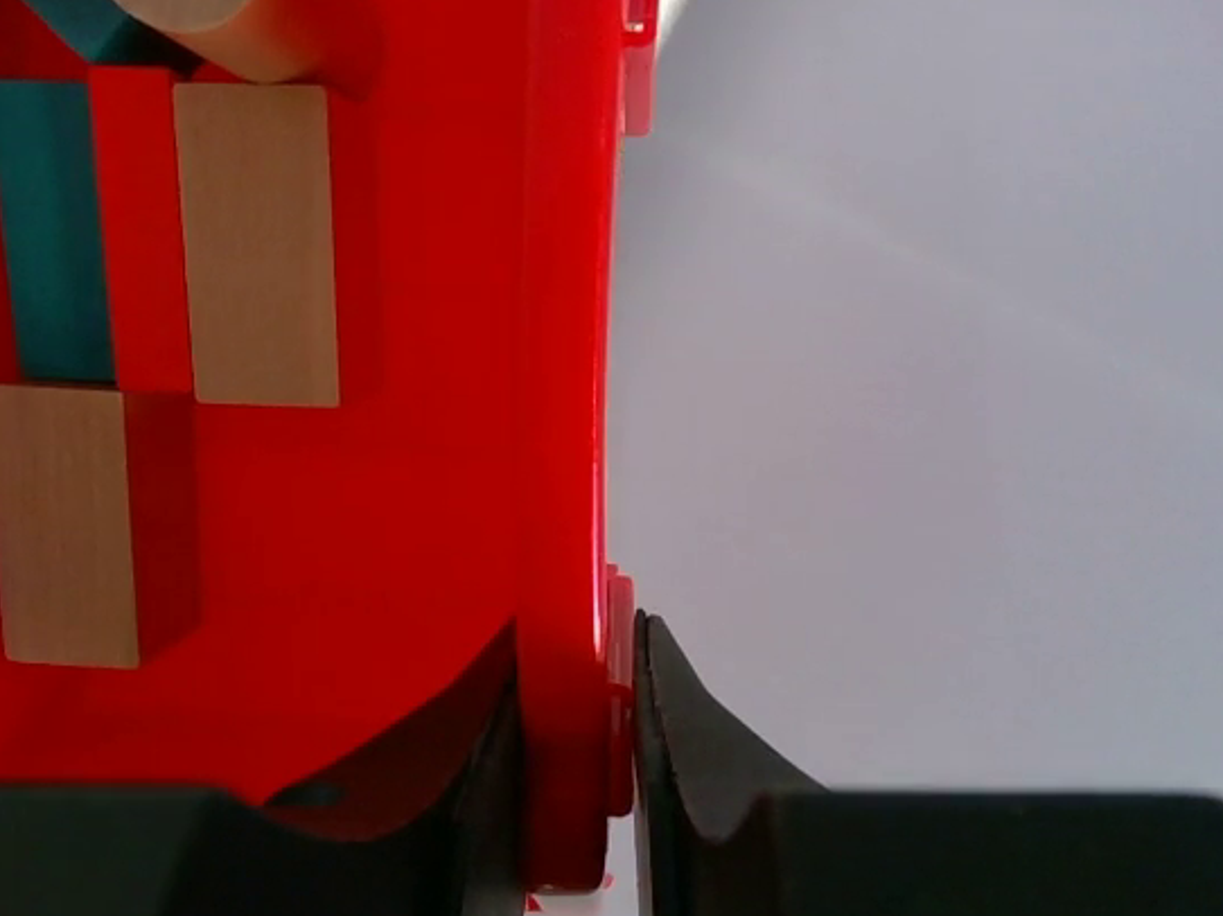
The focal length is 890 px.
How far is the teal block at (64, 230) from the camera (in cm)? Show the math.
Physical size ≈ 1.6 cm
Endpoints: (4, 236), (100, 227)
Apparent size = √((100 - 4)² + (236 - 227)²) = 96 px
Depth = focal length × physical size / apparent size = 890 × 1.6 / 96 = 14.8 cm
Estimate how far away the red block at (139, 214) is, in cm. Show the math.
Physical size ≈ 5.0 cm
Endpoints: (131, 68), (149, 391)
Apparent size = √((149 - 131)² + (391 - 68)²) = 324 px
Depth = focal length × physical size / apparent size = 890 × 5.0 / 324 = 13.7 cm
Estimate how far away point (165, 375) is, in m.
0.146
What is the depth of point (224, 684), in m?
0.171
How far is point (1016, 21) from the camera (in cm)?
40.5
